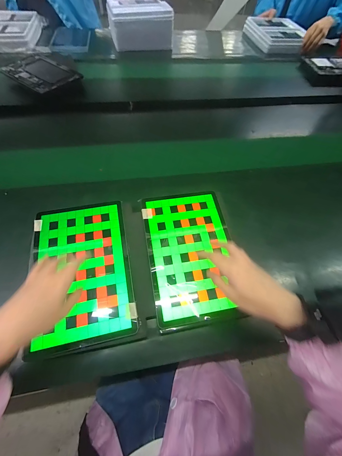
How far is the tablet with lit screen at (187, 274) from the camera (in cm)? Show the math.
Endpoints: (178, 195), (201, 326)
Physical size: about 25.6 cm
Apparent size = sqrt((201 - 178)^2 + (326 - 195)^2) = 133 px
Focal length: about 200 px
Distance = focal length * physical size / apparent size = 200 * 25.6 / 133 = 38.5 cm
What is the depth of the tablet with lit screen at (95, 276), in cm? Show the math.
Endpoints: (80, 207), (79, 351)
Physical size: about 25.6 cm
Apparent size = sqrt((80 - 79)^2 + (351 - 207)^2) = 144 px
Distance = focal length * physical size / apparent size = 200 * 25.6 / 144 = 35.6 cm
